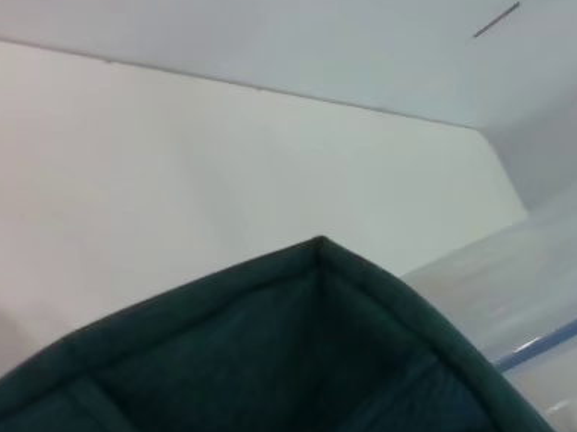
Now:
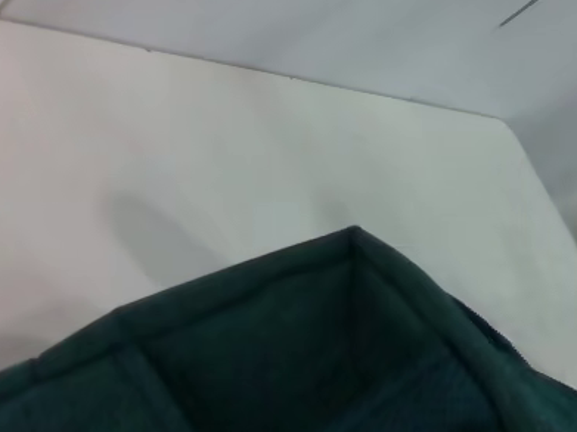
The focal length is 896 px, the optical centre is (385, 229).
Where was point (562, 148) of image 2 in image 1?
[540, 156]
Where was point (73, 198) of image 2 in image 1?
[22, 215]
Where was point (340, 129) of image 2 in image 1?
[308, 140]
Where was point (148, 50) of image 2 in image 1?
[108, 62]
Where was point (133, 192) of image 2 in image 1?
[87, 208]
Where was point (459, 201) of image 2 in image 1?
[431, 212]
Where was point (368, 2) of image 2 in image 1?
[335, 13]
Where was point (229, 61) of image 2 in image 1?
[193, 72]
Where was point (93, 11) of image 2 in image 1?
[49, 22]
